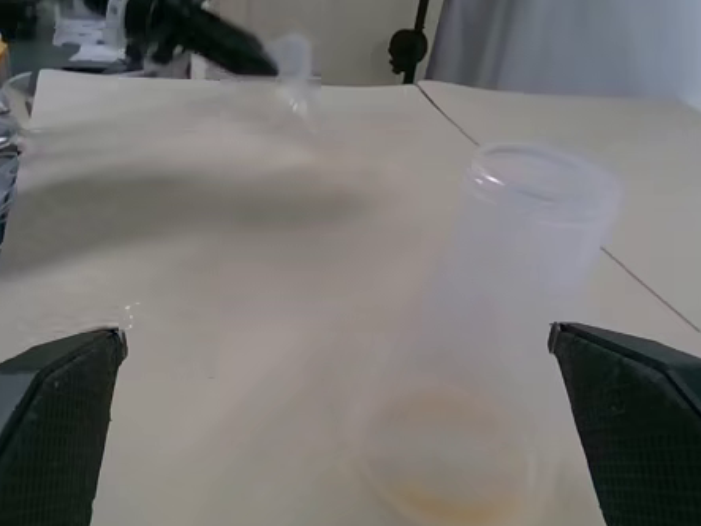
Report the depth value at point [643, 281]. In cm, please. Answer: 44.8 cm.
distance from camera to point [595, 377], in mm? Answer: 91 mm.
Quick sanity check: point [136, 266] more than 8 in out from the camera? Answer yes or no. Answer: Yes.
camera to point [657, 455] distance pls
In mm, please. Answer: 75 mm.
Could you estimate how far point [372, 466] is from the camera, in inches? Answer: 10.2 in.
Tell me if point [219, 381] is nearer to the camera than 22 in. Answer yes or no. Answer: Yes.
